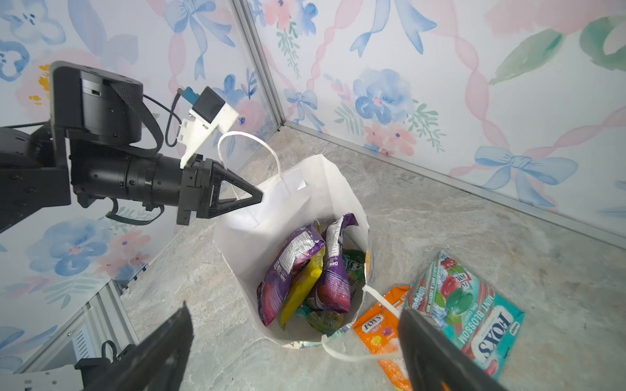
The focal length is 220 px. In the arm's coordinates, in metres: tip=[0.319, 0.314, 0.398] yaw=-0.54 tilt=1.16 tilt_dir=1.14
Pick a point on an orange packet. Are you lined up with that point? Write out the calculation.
Orange packet: pixel (380, 328)
Where the gripper would land, going straight down: (346, 367)
Error right in the picture ≈ 0.068 m
Error up in the picture ≈ 0.050 m
Picture right, in the arm's axes = (cos(yaw), sin(yaw)) = (cos(-0.54), sin(-0.54)) = (0.858, -0.514)
Picture up, in the arm's axes = (-sin(yaw), cos(yaw)) = (0.514, 0.858)
Move = error right × picture right + error up × picture up = 0.068 × (0.858, -0.514) + 0.050 × (0.514, 0.858) = (0.084, 0.008) m
Goal = tip + move = (0.319, 0.314) + (0.084, 0.008) = (0.403, 0.322) m
Length of the move = √(0.084² + 0.008²) = 0.084 m
Lined up (within 0.02 m)? 0.084 ≥ 0.02, so no
